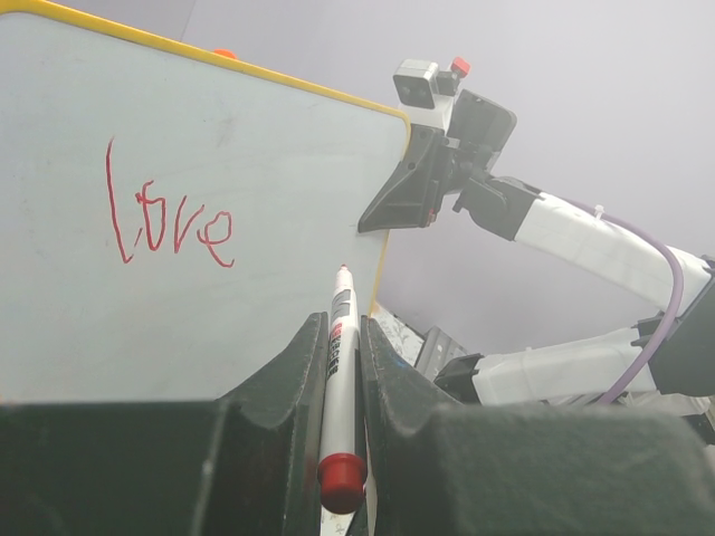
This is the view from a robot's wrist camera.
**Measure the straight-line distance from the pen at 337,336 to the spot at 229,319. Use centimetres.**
20.9 centimeters

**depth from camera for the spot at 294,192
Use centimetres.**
34.7 centimeters

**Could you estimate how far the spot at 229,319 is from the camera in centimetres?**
32.6 centimeters

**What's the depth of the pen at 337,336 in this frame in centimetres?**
13.5 centimeters

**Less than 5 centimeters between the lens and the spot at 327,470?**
nope

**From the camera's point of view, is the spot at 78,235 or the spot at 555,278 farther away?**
the spot at 555,278

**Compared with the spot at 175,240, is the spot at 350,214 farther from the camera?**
yep

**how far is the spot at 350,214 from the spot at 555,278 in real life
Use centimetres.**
53.6 centimeters

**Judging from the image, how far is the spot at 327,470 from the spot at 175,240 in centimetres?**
22.7 centimeters

